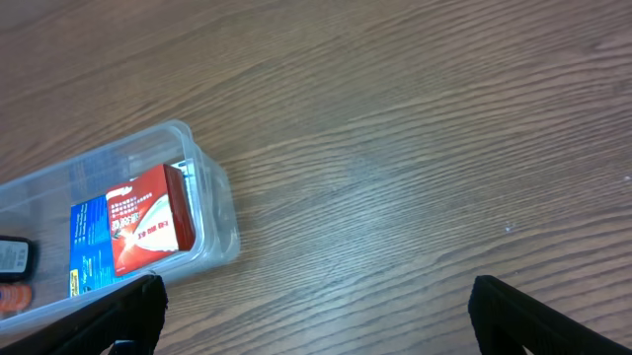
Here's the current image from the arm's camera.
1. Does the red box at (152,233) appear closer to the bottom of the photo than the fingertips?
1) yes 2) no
2
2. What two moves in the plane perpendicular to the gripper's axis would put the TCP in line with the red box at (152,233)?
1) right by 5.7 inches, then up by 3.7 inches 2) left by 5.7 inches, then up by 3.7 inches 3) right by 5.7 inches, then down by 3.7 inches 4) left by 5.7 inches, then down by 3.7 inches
4
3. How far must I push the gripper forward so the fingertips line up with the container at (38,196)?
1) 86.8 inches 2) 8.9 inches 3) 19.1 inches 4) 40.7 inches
2
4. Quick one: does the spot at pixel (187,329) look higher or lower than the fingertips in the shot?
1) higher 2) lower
2
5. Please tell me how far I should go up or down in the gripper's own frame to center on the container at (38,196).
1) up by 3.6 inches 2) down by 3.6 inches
2
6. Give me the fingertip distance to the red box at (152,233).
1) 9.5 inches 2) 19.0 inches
1
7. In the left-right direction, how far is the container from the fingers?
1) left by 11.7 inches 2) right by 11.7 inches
1
